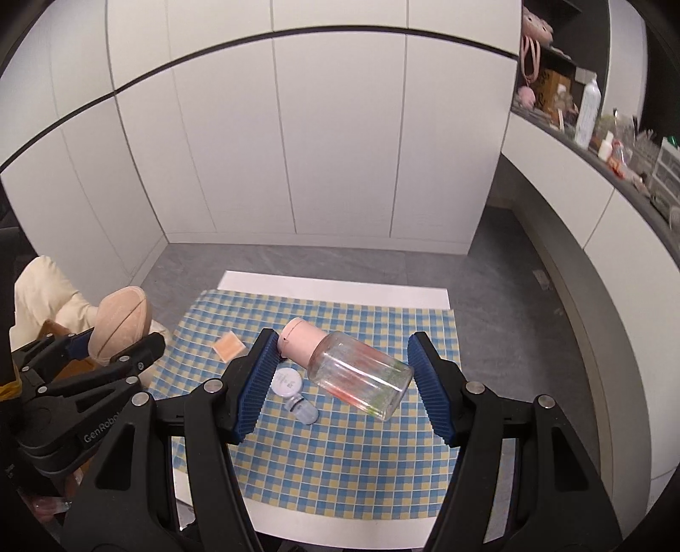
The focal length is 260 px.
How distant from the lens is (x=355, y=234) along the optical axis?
4.344ft

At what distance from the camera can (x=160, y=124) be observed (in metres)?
0.895

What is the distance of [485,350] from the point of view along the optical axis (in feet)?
3.164

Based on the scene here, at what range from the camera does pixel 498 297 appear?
115.6cm

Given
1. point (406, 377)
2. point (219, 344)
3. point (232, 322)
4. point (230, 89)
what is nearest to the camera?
point (406, 377)

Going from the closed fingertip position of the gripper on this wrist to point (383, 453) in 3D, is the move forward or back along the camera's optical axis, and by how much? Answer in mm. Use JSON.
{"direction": "forward", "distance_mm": 225}

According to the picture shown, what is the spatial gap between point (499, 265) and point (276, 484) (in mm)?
1466

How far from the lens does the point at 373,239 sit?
1.338m

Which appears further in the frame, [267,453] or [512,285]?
[512,285]

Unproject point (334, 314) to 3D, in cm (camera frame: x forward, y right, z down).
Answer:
(55.7, -1.4, 9.4)

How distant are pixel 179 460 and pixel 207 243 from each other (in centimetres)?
136.7

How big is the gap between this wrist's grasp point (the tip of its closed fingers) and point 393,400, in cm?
4.6

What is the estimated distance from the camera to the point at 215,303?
0.575m

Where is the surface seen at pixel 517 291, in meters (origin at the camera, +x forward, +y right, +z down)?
(1.179, 0.943, 0.113)

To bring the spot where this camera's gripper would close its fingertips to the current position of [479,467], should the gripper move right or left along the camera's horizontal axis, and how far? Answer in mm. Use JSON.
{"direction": "right", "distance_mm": 30}

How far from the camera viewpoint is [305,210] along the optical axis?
4.040 ft

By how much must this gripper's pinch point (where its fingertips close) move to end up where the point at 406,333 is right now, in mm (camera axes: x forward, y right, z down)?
(387, 132, 94)

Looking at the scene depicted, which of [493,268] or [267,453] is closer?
[267,453]

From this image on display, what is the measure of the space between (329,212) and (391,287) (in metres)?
0.723

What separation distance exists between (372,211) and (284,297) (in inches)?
30.14

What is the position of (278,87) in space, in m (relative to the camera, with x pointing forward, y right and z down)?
(0.805, -0.239, -0.692)

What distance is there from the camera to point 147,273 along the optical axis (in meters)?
1.326

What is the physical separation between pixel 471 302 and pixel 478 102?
898 millimetres

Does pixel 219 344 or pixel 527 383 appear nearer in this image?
pixel 219 344

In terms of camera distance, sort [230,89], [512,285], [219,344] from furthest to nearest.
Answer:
1. [512,285]
2. [230,89]
3. [219,344]

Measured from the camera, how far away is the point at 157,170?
1.085 m

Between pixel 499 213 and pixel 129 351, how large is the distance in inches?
82.05
